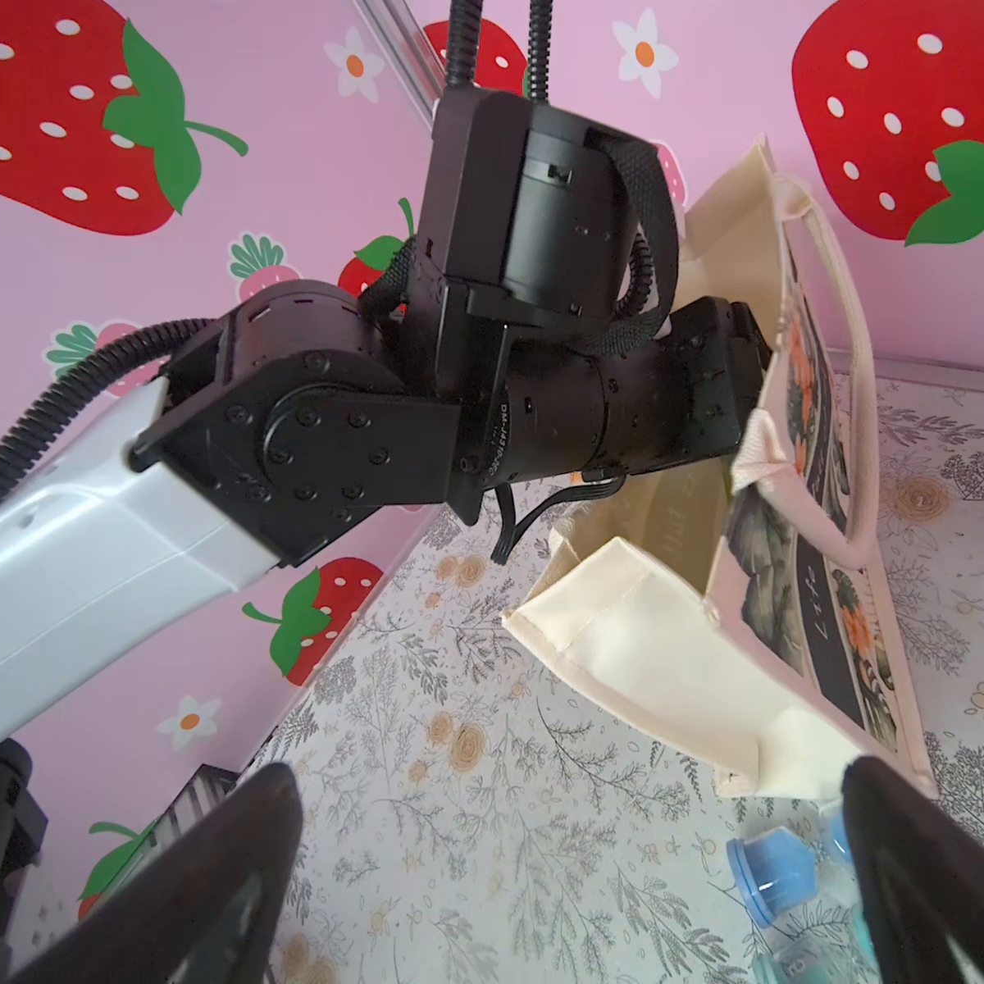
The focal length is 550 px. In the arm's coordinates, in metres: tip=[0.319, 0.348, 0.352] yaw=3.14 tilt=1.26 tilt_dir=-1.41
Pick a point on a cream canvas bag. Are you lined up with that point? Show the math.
Cream canvas bag: at (651, 646)
Where the gripper would land if lowered straight down: (837, 974)
Error right in the image: about -0.027 m
Error up in the image: about 0.100 m
Image right, in the arm's axes = (cos(yaw), sin(yaw)) = (cos(3.14), sin(3.14)) = (-1.000, 0.002)
Image up, in the arm's axes = (-sin(yaw), cos(yaw)) = (-0.002, -1.000)
Move = error right * image right + error up * image up = -0.027 * (-1.000, 0.002) + 0.100 * (-0.002, -1.000) = (0.027, -0.100) m
Target = tip + move = (0.319, 0.348) + (0.027, -0.100) = (0.346, 0.248) m
Distance to move = sqrt(0.027^2 + (-0.100)^2) = 0.104 m
Lined up (within 0.02 m)? 0.104 >= 0.02, so no
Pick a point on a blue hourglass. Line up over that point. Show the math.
Blue hourglass: at (769, 867)
Where the gripper would land if lowered straight down: (837, 974)
Error right in the image: about -0.022 m
Error up in the image: about 0.045 m
Image right, in the arm's axes = (cos(yaw), sin(yaw)) = (cos(3.14), sin(3.14)) = (-1.000, 0.002)
Image up, in the arm's axes = (-sin(yaw), cos(yaw)) = (-0.002, -1.000)
Move = error right * image right + error up * image up = -0.022 * (-1.000, 0.002) + 0.045 * (-0.002, -1.000) = (0.022, -0.045) m
Target = tip + move = (0.319, 0.348) + (0.022, -0.045) = (0.341, 0.303) m
Distance to move = sqrt(0.022^2 + (-0.045)^2) = 0.050 m
Lined up before the move (within 0.02 m)? 0.050 >= 0.02, so no
